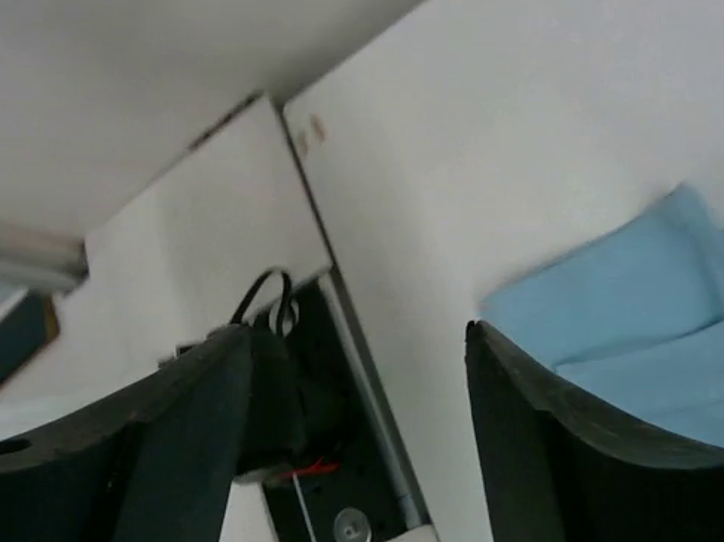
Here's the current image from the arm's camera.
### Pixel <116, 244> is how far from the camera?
61.5 cm.

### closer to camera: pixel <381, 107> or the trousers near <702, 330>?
The trousers near <702, 330>.

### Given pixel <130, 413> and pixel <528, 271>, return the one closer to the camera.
Pixel <130, 413>.

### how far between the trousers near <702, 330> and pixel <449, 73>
25.8 cm.

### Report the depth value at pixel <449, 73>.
45.2 cm.

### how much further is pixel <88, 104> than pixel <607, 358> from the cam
15.3 cm.

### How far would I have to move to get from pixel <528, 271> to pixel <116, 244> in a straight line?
43.0 cm.

